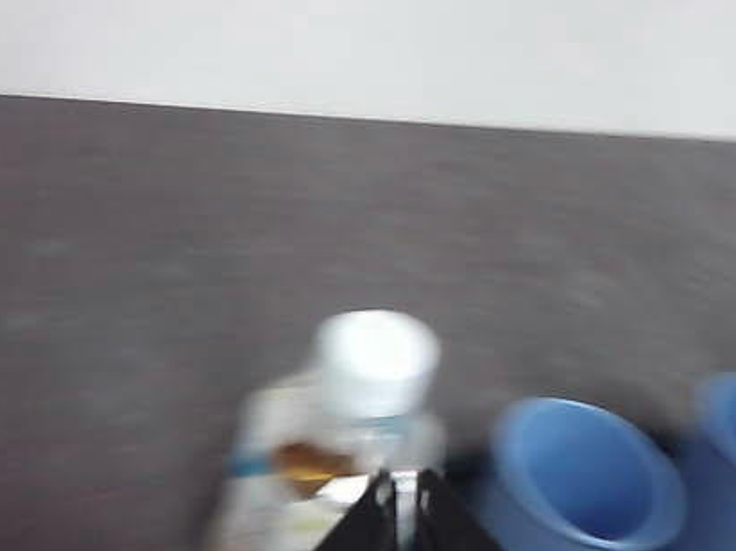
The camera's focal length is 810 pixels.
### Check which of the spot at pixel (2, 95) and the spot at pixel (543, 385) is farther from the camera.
the spot at pixel (2, 95)

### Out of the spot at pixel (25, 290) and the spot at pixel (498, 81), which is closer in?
the spot at pixel (25, 290)

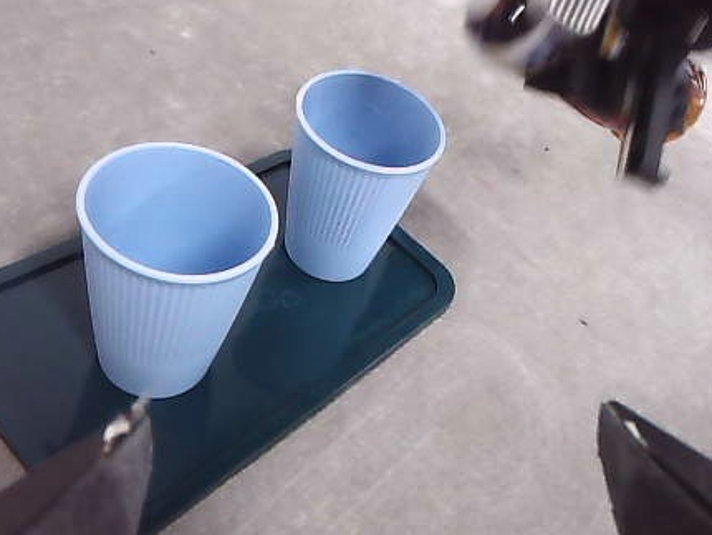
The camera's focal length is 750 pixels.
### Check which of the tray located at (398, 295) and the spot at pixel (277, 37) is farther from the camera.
the spot at pixel (277, 37)

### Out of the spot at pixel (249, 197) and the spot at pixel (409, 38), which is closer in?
the spot at pixel (249, 197)

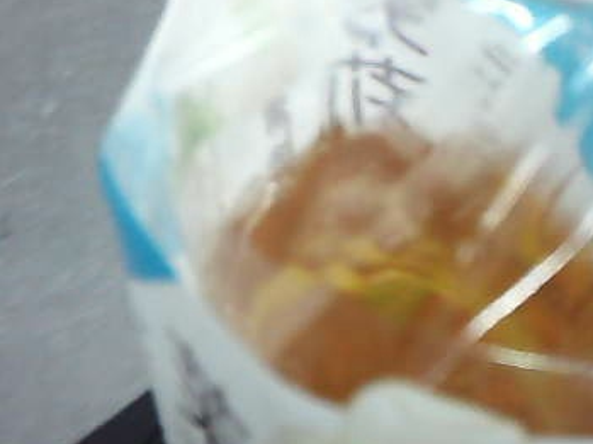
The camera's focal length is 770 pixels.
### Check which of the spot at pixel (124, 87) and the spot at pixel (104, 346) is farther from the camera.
the spot at pixel (124, 87)

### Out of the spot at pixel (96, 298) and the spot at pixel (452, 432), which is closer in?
the spot at pixel (452, 432)

